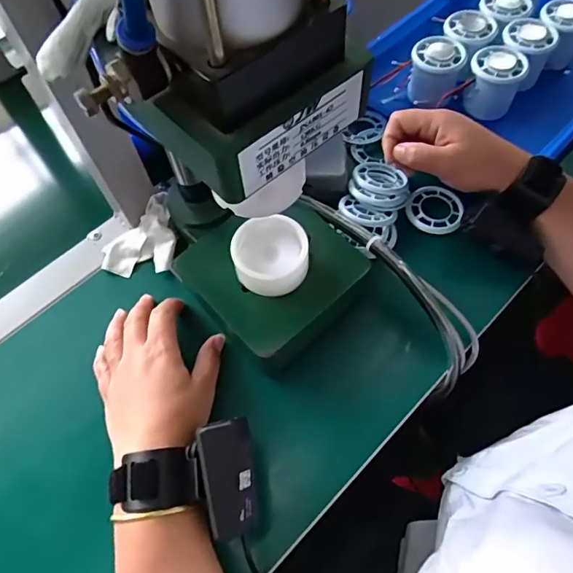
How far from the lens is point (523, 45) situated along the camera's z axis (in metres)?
0.528

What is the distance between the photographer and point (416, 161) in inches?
16.54

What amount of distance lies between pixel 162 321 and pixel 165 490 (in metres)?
0.130

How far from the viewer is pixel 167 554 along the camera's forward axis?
29.6 centimetres

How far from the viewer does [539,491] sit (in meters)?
0.296

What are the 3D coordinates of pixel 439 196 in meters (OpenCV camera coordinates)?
(0.157, -0.092, 0.485)

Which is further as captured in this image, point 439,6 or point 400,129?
point 439,6

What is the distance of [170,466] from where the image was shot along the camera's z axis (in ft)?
1.020

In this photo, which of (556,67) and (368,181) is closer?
(368,181)

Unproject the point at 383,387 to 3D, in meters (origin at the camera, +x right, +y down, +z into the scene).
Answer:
(0.091, 0.094, 0.453)

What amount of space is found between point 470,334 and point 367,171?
19.5cm

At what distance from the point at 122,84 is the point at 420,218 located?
1.116ft

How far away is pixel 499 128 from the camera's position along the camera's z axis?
0.555 meters

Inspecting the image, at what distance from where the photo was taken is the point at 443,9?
0.628 meters

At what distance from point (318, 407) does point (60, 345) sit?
9.55 inches

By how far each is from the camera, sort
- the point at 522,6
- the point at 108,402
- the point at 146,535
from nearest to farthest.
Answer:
the point at 146,535 < the point at 108,402 < the point at 522,6

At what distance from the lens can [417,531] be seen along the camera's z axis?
1.503 feet

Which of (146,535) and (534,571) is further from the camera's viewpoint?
(146,535)

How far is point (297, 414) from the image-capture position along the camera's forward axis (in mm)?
442

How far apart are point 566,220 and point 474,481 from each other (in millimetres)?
236

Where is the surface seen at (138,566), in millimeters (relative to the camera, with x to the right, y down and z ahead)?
(-89, 168, 295)

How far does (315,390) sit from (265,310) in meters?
0.105

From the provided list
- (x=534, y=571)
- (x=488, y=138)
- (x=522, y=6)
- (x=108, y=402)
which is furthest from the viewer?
(x=522, y=6)
